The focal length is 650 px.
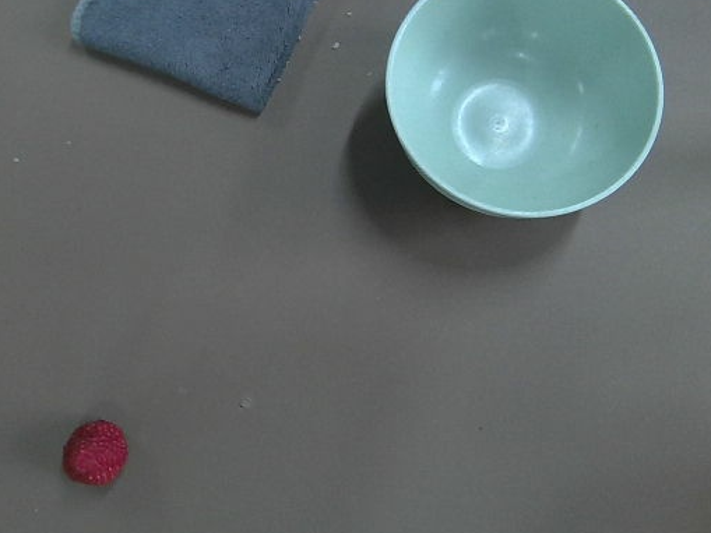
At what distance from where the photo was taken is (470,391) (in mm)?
351

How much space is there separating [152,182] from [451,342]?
191mm

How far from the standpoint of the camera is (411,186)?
0.37 meters

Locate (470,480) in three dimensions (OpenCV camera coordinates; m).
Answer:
(0.059, 0.112, 0.344)

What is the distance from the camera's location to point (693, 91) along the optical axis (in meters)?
0.38

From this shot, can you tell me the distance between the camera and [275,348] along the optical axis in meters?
0.35

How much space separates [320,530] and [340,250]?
0.484 feet

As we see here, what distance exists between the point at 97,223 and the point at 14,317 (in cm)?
6.8

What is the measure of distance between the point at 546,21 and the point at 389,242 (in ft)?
0.48

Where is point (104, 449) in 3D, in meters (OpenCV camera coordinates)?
(-0.124, 0.091, 0.319)

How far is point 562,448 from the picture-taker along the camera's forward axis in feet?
1.14

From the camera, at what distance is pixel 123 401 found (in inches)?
13.68

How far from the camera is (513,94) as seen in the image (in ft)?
1.20

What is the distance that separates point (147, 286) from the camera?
0.36m

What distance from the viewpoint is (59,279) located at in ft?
1.17

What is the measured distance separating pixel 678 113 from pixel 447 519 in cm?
26.0

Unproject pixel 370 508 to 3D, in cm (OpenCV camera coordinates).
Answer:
(0.8, 12.6, 34.1)

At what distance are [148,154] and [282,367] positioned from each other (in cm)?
14.5

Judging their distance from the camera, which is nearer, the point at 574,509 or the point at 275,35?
the point at 574,509

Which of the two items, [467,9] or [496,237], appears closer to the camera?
[467,9]
